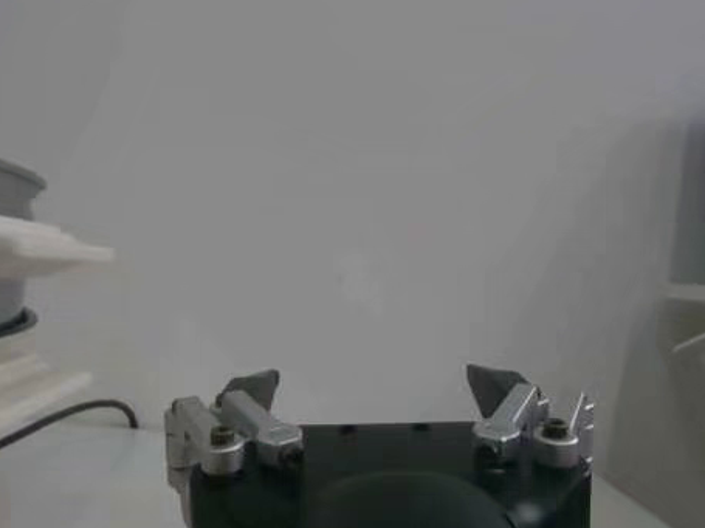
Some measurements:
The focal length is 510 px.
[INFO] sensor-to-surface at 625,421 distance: 64.9 cm
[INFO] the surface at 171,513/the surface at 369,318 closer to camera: The surface at 171,513
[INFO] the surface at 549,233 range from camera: 62.2 cm
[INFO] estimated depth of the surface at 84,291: 53.7 cm
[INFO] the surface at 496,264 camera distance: 61.1 cm
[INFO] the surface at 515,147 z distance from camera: 60.9 cm
